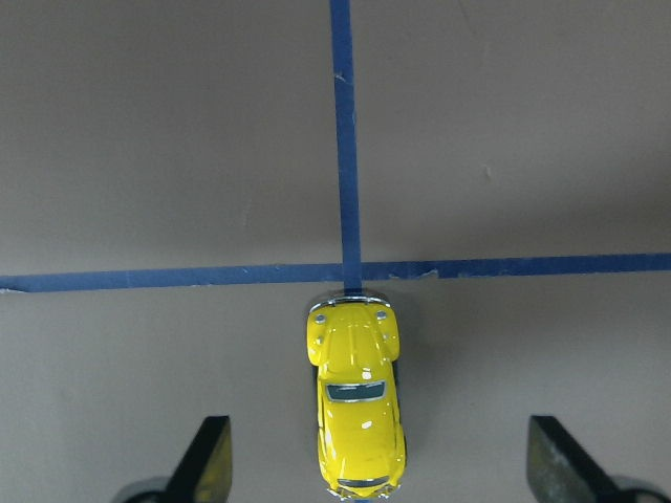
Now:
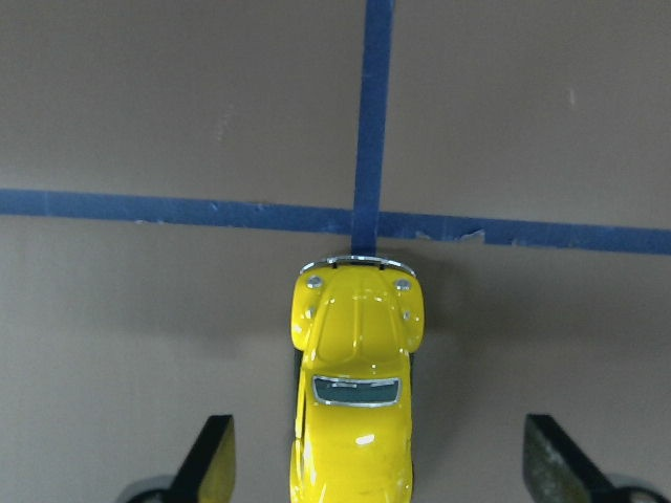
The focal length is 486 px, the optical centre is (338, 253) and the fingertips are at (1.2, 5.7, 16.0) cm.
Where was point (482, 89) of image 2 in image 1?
[424, 172]
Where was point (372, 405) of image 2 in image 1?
[368, 400]
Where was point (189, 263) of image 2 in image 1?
[231, 311]
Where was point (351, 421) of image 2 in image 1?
[355, 412]
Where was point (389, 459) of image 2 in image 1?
[383, 435]
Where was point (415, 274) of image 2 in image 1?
[391, 305]
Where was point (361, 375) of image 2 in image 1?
[358, 380]
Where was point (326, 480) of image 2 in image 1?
[344, 455]
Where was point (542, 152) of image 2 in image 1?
[471, 211]
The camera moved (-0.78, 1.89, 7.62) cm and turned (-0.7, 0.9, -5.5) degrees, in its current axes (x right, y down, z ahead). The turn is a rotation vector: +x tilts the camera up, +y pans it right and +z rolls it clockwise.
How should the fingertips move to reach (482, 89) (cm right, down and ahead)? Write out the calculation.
In image 1: (424, 172)
Lens distortion: small
Corrected for the turn = (424, 172) rotated by (0.7, -0.9, 5.5) degrees = (424, 174)
Disparity in y = 174 - 89 = 85 px
Pixels from centre = 174 - 253 = -79 px
Depth = (focal length * move down - pixels from centre * move ahead) / disparity = (486 * 1.89 - (-79) * 7.62) / 85 = (918.54 - (-601.98)) / 85 = 1520.52 / 85 = 17.9 cm
Right of the camera = (x - centre x) * depth / focal length = (482 - 338) * 17.9 / 486 = 5.3 cm
Down from the camera = (y - centre y) * depth / focal length = (89 - 253) * 17.9 / 486 = -6.0 cm
Offset = (right, down, depth) - fingertips = (5.3, -6.0, 17.9) - (1.2, 5.7, 16.0) = (4.1, -11.7, 1.9) cm
Is that point where the fingertips would close? no
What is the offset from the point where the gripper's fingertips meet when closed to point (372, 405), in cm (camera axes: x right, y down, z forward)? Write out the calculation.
In image 1: (368, 400)
Lens distortion: small
Corrected for the turn = (368, 400) rotated by (0.7, -0.9, 5.5) degrees = (346, 395)
Disparity in x = 346 - 372 = -26 px
Pixels from centre = 346 - 338 = 8 px
Depth = (focal length * move right - pixels from centre * move ahead) / disparity = (486 * (-0.78) - 8 * 7.62) / (-26) = (-379.08 - 60.96) / (-26) = -440.04 / (-26) = 16.9 cm
Right of the camera = (x - centre x) * depth / focal length = (372 - 338) * 16.9 / 486 = 1.2 cm
Down from the camera = (y - centre y) * depth / focal length = (405 - 253) * 16.9 / 486 = 5.3 cm
Offset = (right, down, depth) - fingertips = (1.2, 5.3, 16.9) - (1.2, 5.7, 16.0) = (0.0, -0.4, 0.9) cm
Is that point where the fingertips would close? maybe
